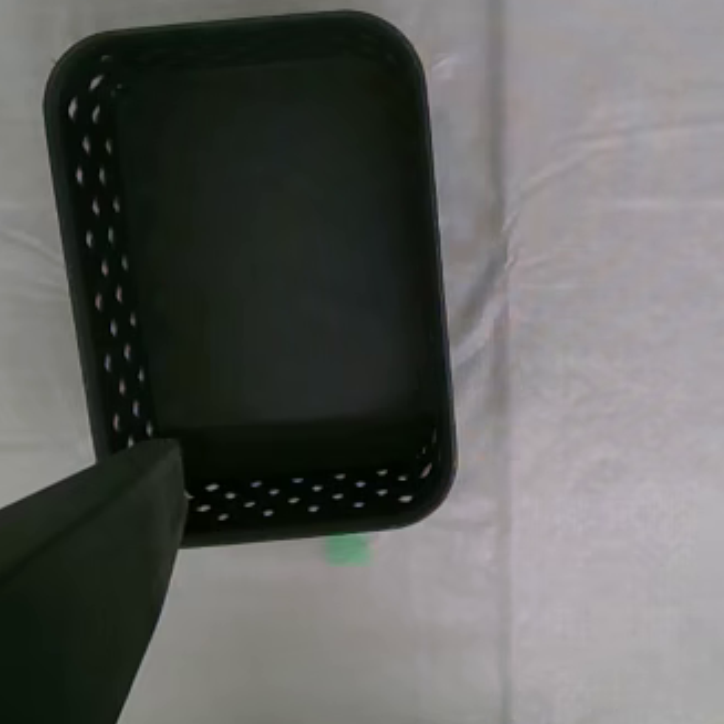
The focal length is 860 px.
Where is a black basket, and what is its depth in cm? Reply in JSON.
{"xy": [244, 162], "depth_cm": 36.4}
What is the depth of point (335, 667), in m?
0.407
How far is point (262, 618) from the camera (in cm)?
40.2
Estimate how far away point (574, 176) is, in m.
0.371
